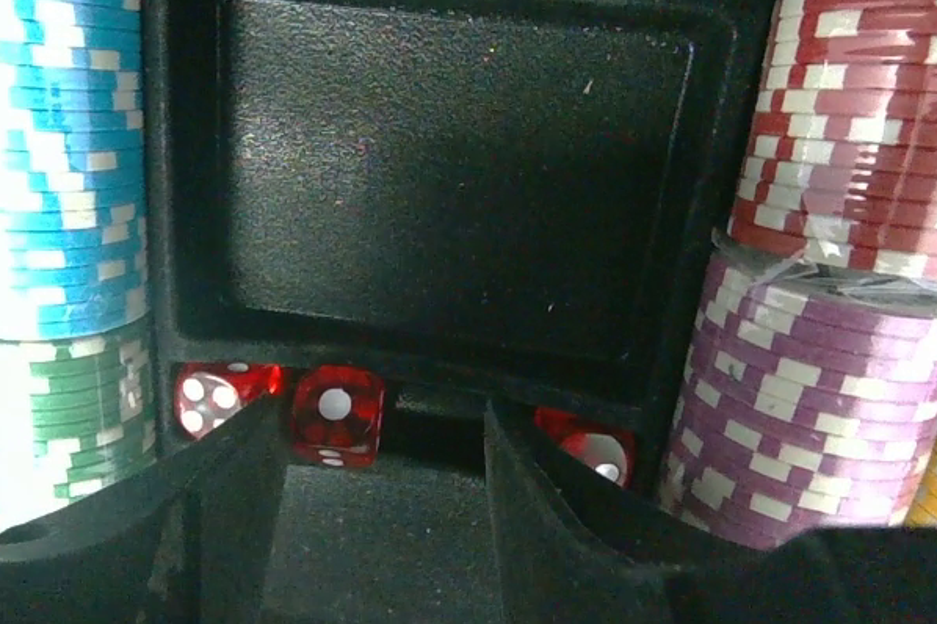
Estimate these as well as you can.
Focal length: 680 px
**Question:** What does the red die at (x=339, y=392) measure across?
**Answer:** 1.9 centimetres.

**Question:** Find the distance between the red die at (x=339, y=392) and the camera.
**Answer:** 14.1 centimetres.

